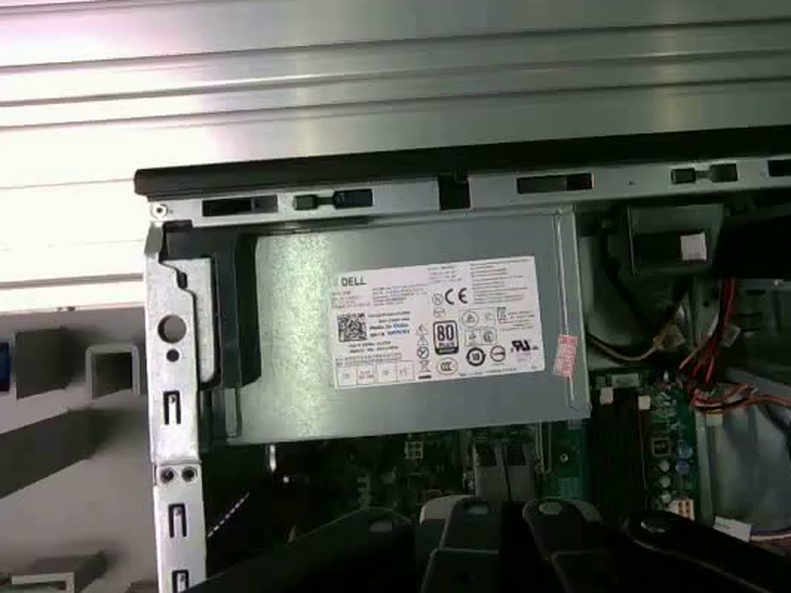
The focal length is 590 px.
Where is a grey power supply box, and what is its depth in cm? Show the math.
Location: (431, 322)
Edge pixels: (261, 338), (580, 312)
Apparent span = √((580 - 261)² + (338 - 312)²) = 320 px
Real span ≈ 11.8 cm
Distance from the camera = focal length × real span / apparent span = 590 × 11.8 / 320 = 21.8 cm
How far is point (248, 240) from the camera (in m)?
0.213
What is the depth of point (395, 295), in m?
0.216
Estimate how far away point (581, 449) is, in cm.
35.1
